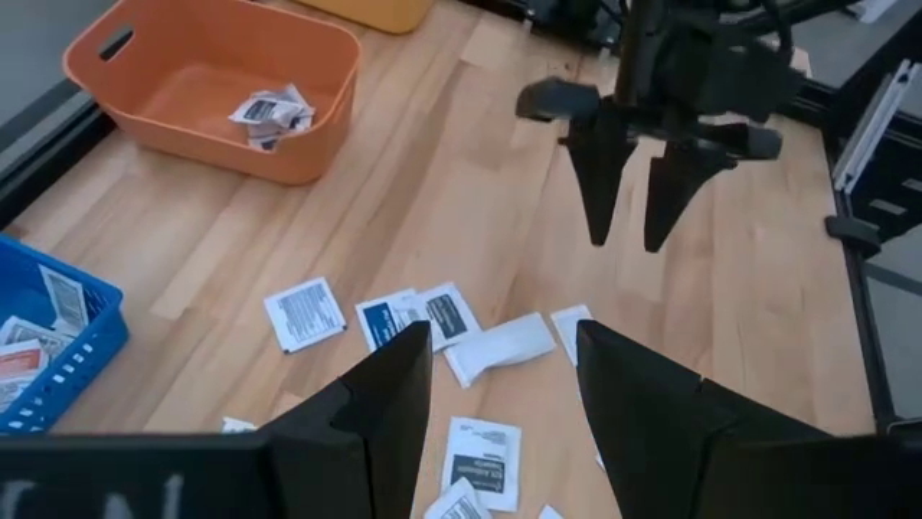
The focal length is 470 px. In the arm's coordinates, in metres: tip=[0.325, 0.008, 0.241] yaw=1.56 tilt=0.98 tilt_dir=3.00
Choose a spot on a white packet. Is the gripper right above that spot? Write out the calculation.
White packet: pixel (516, 340)
Where the gripper would land: (412, 505)
Gap right in the image ≈ 0.075 m
Gap up in the image ≈ 0.119 m
Image right, in the arm's axes = (cos(yaw), sin(yaw)) = (cos(1.56), sin(1.56)) = (0.011, 1.000)
Image up, in the arm's axes = (-sin(yaw), cos(yaw)) = (-1.000, 0.011)
Move = gap right · image right + gap up · image up = 0.075 · (0.011, 1.000) + 0.119 · (-1.000, 0.011) = (-0.118, 0.076) m
New position = tip + move = (0.325, 0.008) + (-0.118, 0.076) = (0.207, 0.084) m
Length of the move = √((-0.118)² + 0.076²) = 0.140 m
Lined up (within 0.02 m)? 0.140 ≥ 0.02, so no
